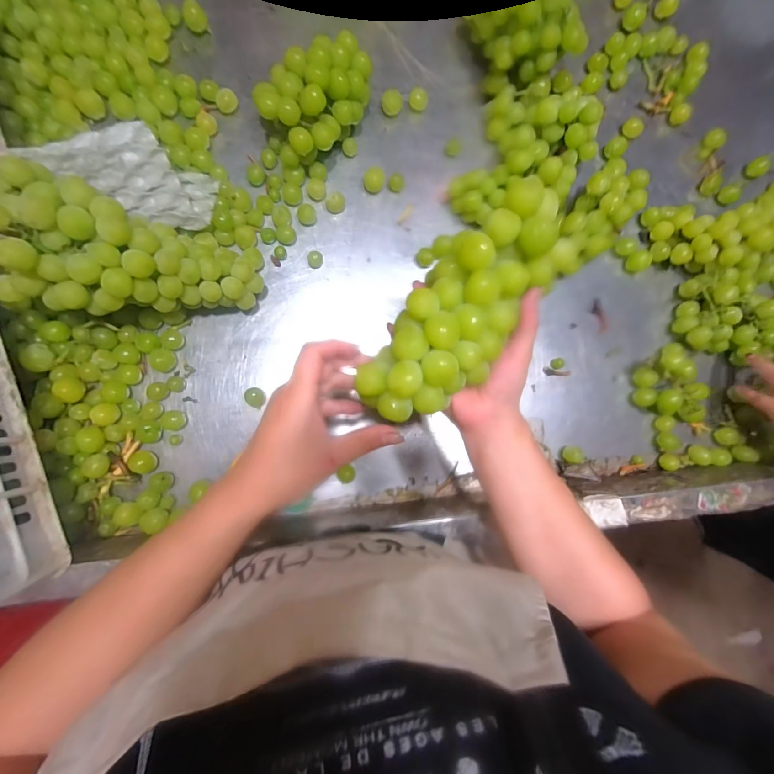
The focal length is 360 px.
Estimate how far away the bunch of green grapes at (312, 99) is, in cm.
44.7
